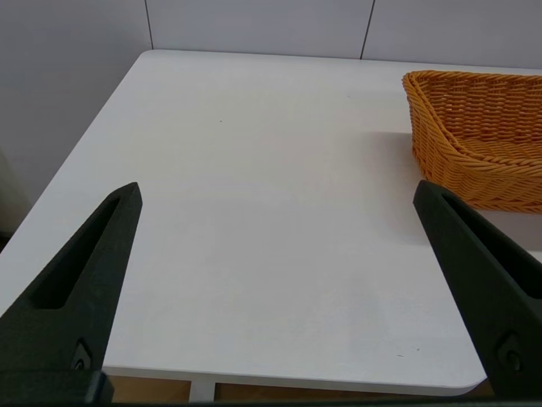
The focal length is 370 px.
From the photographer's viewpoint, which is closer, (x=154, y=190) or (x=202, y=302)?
(x=202, y=302)

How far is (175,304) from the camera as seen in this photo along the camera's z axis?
29.9cm

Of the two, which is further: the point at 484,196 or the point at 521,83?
the point at 521,83

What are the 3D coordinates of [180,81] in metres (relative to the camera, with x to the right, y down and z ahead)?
(-0.147, -0.197, 0.585)

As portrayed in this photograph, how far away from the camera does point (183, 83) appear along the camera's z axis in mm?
579

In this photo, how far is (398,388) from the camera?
270 mm

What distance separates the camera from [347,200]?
0.410m

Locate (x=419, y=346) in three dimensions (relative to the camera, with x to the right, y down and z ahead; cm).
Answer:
(11.7, 11.3, 29.1)

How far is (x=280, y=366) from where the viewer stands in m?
0.271

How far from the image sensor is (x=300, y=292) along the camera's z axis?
31.9 centimetres

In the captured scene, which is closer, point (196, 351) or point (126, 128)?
point (196, 351)

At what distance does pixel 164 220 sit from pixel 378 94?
419 mm

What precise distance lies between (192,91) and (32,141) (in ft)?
1.625

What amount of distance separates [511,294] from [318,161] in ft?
1.268

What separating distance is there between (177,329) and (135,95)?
1.274 feet

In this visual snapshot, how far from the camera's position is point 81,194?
383 mm

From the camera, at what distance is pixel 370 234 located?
375 mm

